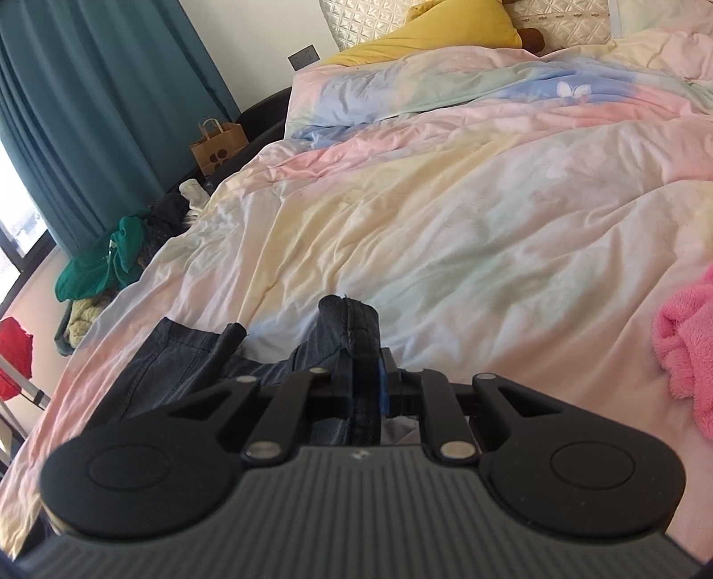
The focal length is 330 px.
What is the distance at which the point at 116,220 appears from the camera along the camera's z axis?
1.319 meters

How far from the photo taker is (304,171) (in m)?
0.658

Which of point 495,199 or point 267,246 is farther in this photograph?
point 267,246

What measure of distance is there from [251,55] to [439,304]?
5.913ft

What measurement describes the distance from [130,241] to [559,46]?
1.622 m

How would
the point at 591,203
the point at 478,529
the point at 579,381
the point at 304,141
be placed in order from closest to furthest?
the point at 478,529, the point at 579,381, the point at 591,203, the point at 304,141

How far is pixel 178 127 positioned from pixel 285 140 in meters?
1.210

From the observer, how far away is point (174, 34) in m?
1.325

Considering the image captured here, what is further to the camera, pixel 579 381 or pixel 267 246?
pixel 267 246

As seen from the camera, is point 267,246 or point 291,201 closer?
point 267,246

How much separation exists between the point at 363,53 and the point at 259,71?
38.41 inches

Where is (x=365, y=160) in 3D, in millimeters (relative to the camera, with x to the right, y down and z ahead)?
(3, -212, 583)

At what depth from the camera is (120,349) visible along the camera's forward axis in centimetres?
44.1

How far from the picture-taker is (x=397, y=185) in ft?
1.409

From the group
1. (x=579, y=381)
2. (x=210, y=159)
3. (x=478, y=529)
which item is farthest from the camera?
(x=210, y=159)

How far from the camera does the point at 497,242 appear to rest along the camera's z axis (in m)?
0.293

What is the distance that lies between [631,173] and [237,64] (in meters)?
1.951

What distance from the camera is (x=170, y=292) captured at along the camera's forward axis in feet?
1.658

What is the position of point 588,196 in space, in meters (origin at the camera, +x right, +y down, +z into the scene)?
(0.222, -0.080, 0.268)

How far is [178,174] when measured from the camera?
5.118ft

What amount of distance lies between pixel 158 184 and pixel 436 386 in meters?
1.825

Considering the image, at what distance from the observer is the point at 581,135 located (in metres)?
0.306

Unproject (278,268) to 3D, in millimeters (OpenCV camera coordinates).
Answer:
(-112, -11, 429)
